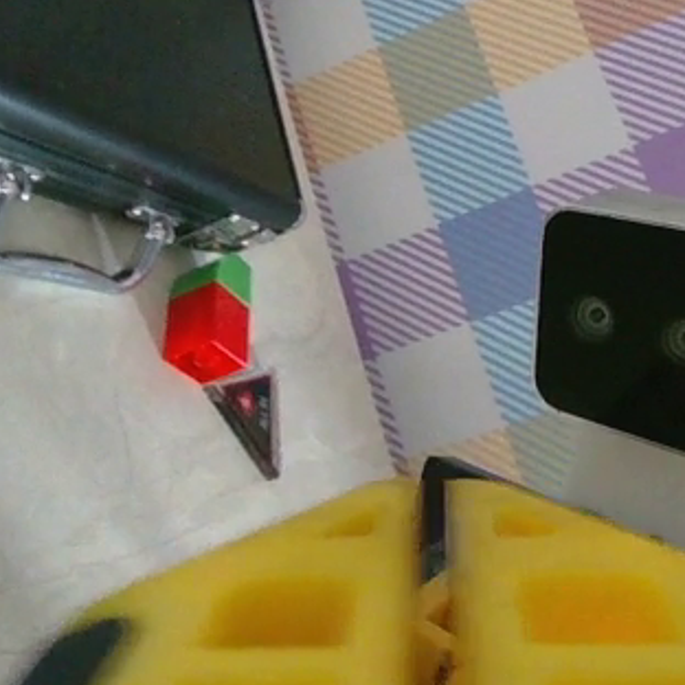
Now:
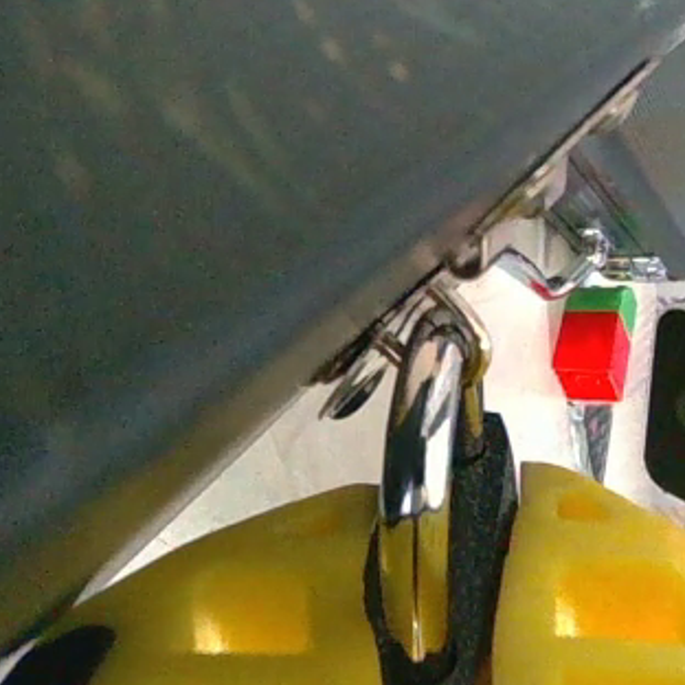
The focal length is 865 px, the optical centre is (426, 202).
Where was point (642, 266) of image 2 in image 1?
[228, 229]
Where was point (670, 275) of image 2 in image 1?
[274, 229]
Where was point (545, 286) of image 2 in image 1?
[112, 282]
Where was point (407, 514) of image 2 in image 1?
moved
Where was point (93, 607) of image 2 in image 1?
on the gripper
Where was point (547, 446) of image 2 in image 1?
[179, 440]
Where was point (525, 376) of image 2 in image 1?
[116, 378]
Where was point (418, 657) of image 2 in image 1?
out of view
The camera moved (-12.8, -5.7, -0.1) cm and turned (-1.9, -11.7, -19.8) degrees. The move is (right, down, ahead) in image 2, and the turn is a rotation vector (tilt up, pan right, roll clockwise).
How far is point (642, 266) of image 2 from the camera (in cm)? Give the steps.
Match in image 1: (228, 229)
Lens distortion: small
Without the rotation = (228, 229) rotated by (1.9, 11.7, 19.8) degrees = (412, 163)
Disparity in x = 412 - 642 = -230 px
Pixels from centre = 412 - 426 = -14 px
Depth = (focal length * move right - pixels from centre * move ahead) / disparity = (865 * (-12.8) - (-14) * (-0.1)) / (-230) = (-11072 - 1.4) / (-230) = -11073.4 / (-230) = 48.1 cm
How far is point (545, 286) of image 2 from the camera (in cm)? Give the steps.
Match in image 1: (112, 282)
Lens distortion: small
Without the rotation = (112, 282) rotated by (1.9, 11.7, 19.8) degrees = (294, 174)
Disparity in x = 294 - 545 = -251 px
Pixels from centre = 294 - 426 = -132 px
Depth = (focal length * move right - pixels from centre * move ahead) / disparity = (865 * (-12.8) - (-132) * (-0.1)) / (-251) = (-11072 - 13.2) / (-251) = -11085.2 / (-251) = 44.2 cm
